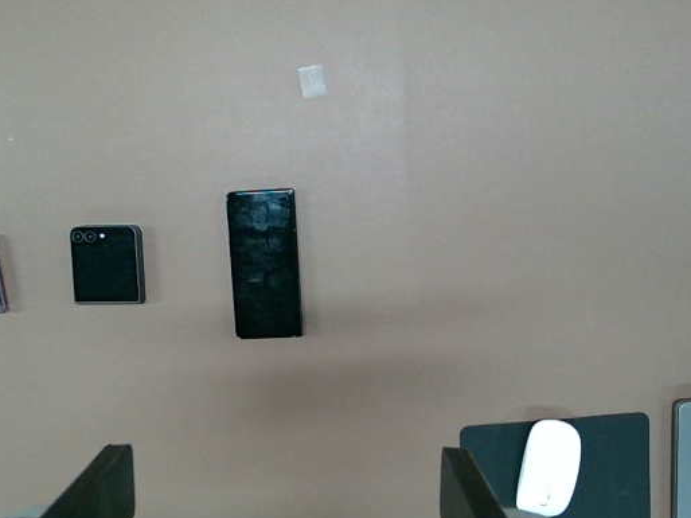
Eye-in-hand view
How far does the TCP still need to travel forward to reach the level of the black phone @ (261, 215), in meters? Roughly is fine. Answer in JSON.
=> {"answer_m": 0.39}
Gripper needs to face the black phone @ (261, 215). What's the shift across and up/down, in meters? Roughly is fine. Answer in JSON. Positive means right and down.
=> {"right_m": -0.05, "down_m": -0.08}
